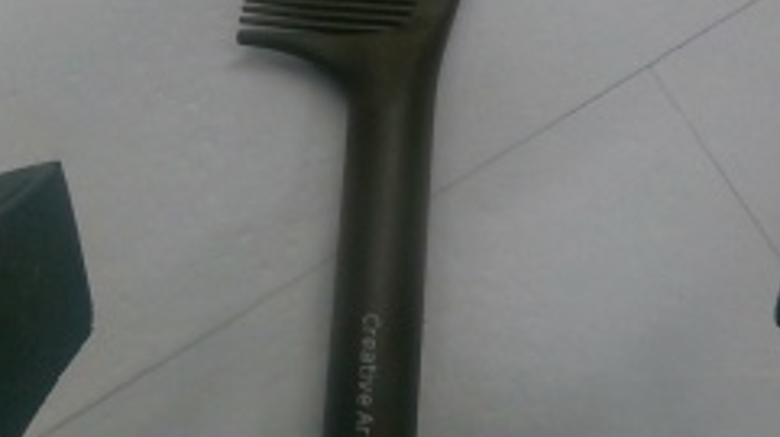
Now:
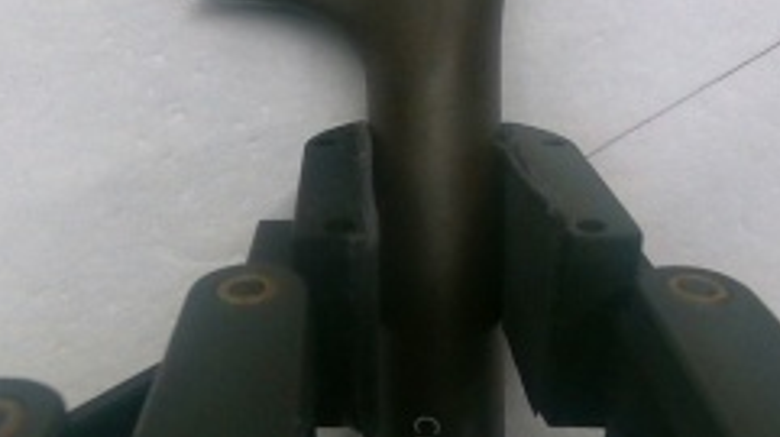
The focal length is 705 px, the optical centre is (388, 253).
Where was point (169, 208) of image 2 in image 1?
[200, 203]
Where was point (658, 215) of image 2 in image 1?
[534, 203]
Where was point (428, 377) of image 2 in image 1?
[380, 292]
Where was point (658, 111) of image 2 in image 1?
[529, 136]
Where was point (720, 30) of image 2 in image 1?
[566, 84]
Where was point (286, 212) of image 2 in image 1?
[281, 204]
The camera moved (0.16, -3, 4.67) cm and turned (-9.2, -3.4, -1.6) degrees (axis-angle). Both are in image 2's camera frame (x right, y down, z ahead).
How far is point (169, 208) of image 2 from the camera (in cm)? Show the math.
In image 1: (200, 203)
Lens distortion: small
With the camera's turn undone = (200, 203) rotated by (9.2, 3.4, 1.6) degrees = (243, 84)
Shift in y = 84 − 208 = -124 px
Pixels from centre = 84 − 253 = -169 px
Depth = (focal length × move down − pixels from centre × move ahead) ÷ shift = (705 × (-3) − (-169) × 4.67) ÷ (-124) = (-2115 − (-789.23)) ÷ (-124) = -1325.77 ÷ (-124) = 10.7 cm
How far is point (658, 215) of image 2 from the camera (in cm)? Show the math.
In image 1: (534, 203)
Lens distortion: small
With the camera's turn undone = (534, 203) rotated by (9.2, 3.4, 1.6) degrees = (586, 90)
Shift in y = 90 − 215 = -125 px
Pixels from centre = 90 − 253 = -163 px
Depth = (focal length × move down − pixels from centre × move ahead) ÷ shift = (705 × (-3) − (-163) × 4.67) ÷ (-125) = (-2115 − (-761.21)) ÷ (-125) = -1353.79 ÷ (-125) = 10.8 cm
